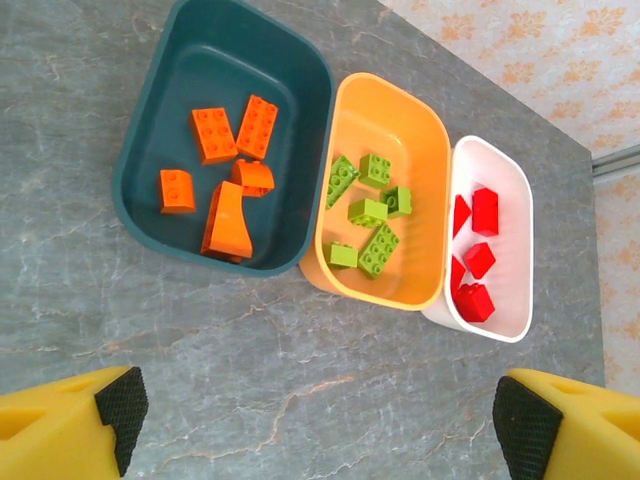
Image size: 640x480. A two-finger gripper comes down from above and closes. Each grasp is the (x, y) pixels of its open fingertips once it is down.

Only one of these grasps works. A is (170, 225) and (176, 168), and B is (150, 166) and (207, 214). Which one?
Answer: A

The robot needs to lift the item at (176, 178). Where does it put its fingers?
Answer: [[160, 230], [185, 164]]

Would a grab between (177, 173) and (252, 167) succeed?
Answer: No

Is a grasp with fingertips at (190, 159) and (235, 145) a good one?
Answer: Yes

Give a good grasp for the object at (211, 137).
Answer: [[182, 143], [235, 137]]

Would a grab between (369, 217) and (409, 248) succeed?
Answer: No

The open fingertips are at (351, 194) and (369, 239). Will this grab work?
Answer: Yes

